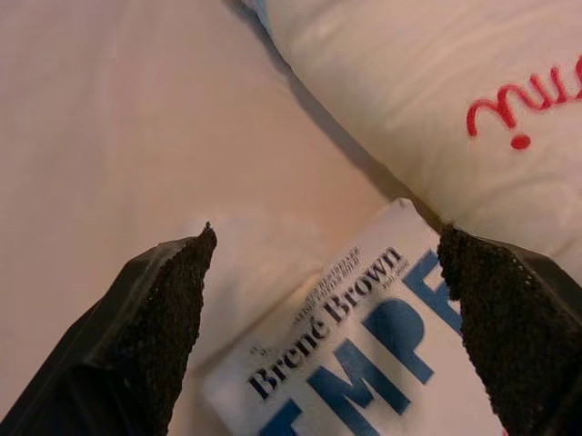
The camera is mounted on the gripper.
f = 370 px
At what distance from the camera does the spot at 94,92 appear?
Close to 11.6 inches.
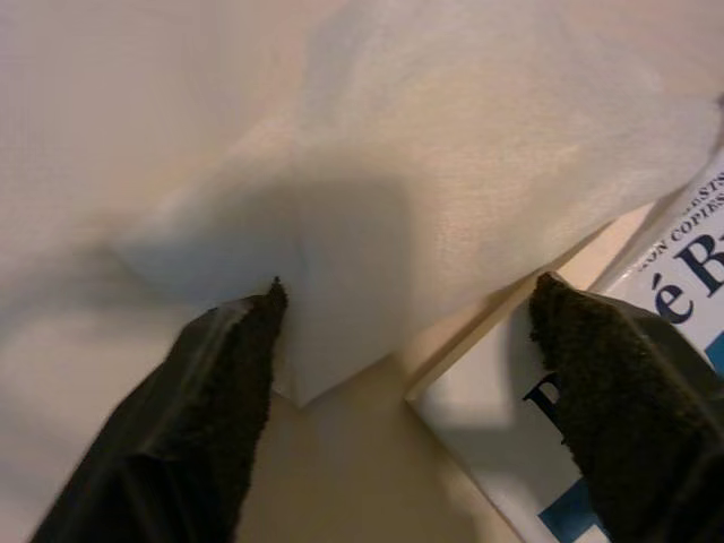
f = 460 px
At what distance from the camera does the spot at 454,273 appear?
Close to 4.0 inches.
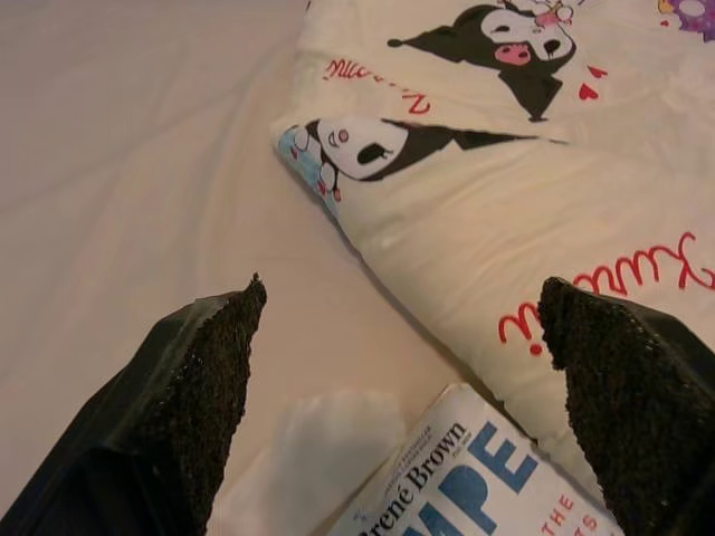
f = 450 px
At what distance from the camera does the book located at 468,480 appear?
Close to 11.4 inches.
